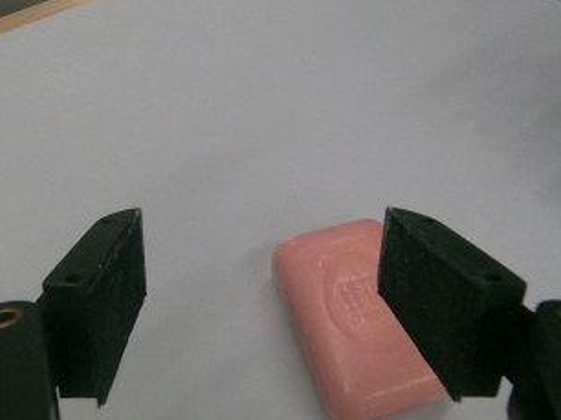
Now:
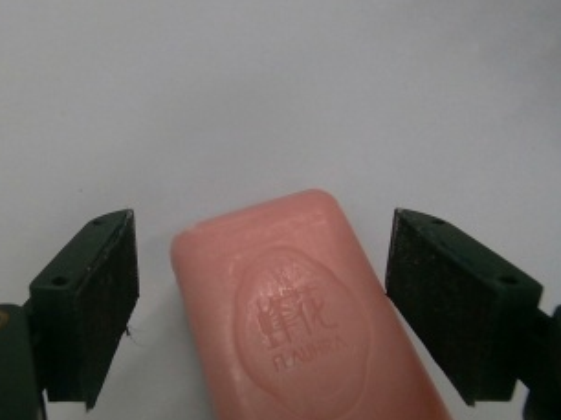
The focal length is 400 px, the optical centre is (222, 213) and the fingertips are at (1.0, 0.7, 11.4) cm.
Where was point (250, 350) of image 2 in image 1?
[337, 312]
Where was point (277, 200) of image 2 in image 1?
[345, 224]
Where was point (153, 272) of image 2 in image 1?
[251, 273]
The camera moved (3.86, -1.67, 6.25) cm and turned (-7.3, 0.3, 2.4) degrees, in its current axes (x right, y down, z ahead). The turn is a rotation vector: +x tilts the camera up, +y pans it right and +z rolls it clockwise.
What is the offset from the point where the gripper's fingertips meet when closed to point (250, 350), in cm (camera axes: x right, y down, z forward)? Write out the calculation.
Same point in image 1: (337, 312)
Lens distortion: small
With the camera's turn undone = (337, 312) rotated by (7.3, -0.3, -2.4) degrees = (335, 255)
Parallax in y = 255 - 350 = -95 px
Pixels from centre = 255 - 213 = 42 px
Depth = (focal length × move down - pixels from centre × move ahead) / parallax = (400 × (-1.67) - 42 × 6.25) / (-95) = (-668 - 262.5) / (-95) = -930.5 / (-95) = 9.8 cm
Right of the camera = (x - centre x) × depth / focal length = (250 - 222) × 9.8 / 400 = 0.7 cm
Down from the camera = (y - centre y) × depth / focal length = (350 - 213) × 9.8 / 400 = 3.4 cm
Offset = (right, down, depth) - fingertips = (0.7, 3.4, 9.8) - (1.0, 0.7, 11.4) = (-0.3, 2.7, -1.6) cm
Between the fingers? no
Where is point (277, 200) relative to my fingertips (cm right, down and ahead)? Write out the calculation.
Same point in image 1: (345, 224)
Lens distortion: small
With the camera's turn undone = (345, 224) rotated by (7.3, -0.3, -2.4) degrees = (343, 168)
Parallax in x = 343 - 277 = 66 px
Pixels from centre = 343 - 222 = 121 px
Depth = (focal length × move right - pixels from centre × move ahead) / parallax = (400 × 3.86 - 121 × 6.25) / 66 = (1544 - 756.25) / 66 = 787.75 / 66 = 11.9 cm
Right of the camera = (x - centre x) × depth / focal length = (277 - 222) × 11.9 / 400 = 1.6 cm
Down from the camera = (y - centre y) × depth / focal length = (200 - 213) × 11.9 / 400 = -0.4 cm
Offset = (right, down, depth) - fingertips = (1.6, -0.4, 11.9) - (1.0, 0.7, 11.4) = (0.6, -1.1, 0.5) cm
Between the fingers? maybe
